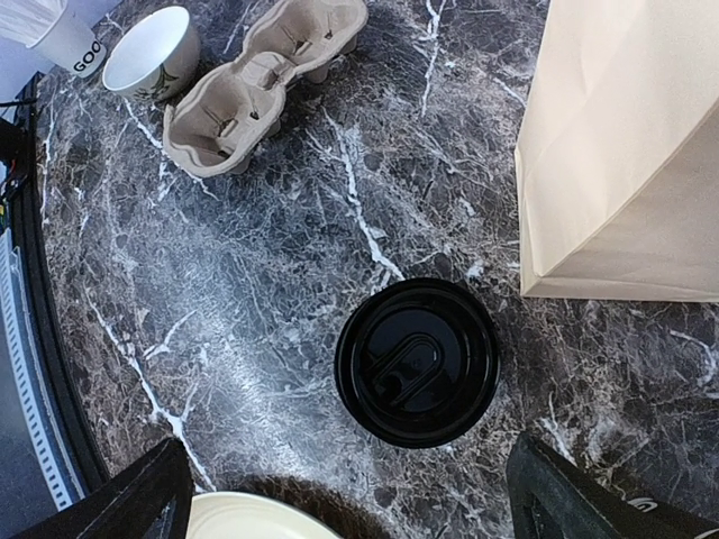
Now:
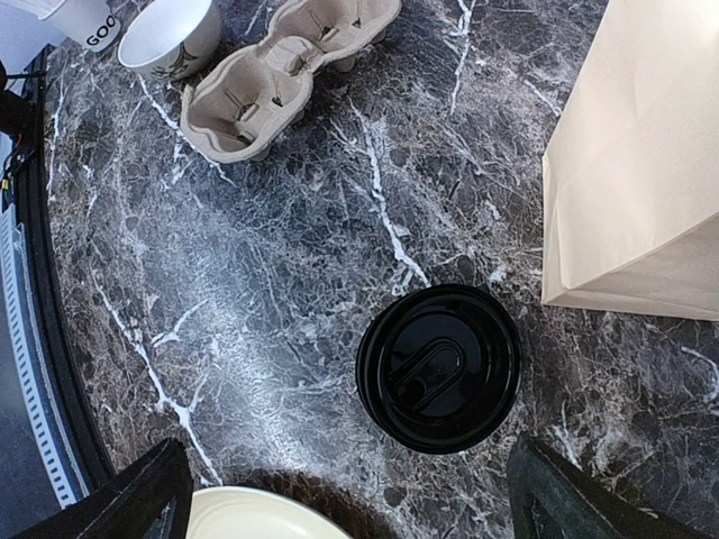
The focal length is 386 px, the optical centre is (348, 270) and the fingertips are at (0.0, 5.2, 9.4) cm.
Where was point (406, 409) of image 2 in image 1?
[384, 405]
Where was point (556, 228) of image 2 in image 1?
[526, 216]
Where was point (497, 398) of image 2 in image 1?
[476, 389]
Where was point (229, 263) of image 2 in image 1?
[214, 274]
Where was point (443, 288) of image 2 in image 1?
[413, 282]
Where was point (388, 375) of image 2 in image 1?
[365, 372]
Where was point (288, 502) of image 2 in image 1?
[280, 506]
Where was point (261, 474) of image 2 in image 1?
[253, 479]
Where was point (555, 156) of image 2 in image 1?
[522, 146]
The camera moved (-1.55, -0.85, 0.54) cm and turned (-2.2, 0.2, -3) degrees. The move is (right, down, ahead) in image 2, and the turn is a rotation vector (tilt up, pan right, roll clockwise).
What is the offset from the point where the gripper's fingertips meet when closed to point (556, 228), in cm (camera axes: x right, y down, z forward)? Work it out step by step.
In image 1: (526, 216)
Lens distortion: too large to triangulate
Depth by eye ≈ 19.9 cm
Right of the camera ≈ 12.0 cm
Down from the camera ≈ -2.4 cm
Offset = (right, down, depth) - fingertips = (12.0, -2.4, 19.9) - (0.0, 5.2, 9.4) = (12.0, -7.6, 10.5) cm
Between the fingers? no
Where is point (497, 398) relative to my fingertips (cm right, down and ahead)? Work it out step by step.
In image 1: (476, 389)
Lens distortion: too large to triangulate
Depth by eye ≈ 19.2 cm
Right of the camera ≈ 8.1 cm
Down from the camera ≈ 7.0 cm
Offset = (right, down, depth) - fingertips = (8.1, 7.0, 19.2) - (0.0, 5.2, 9.4) = (8.1, 1.8, 9.8) cm
Between the fingers? no
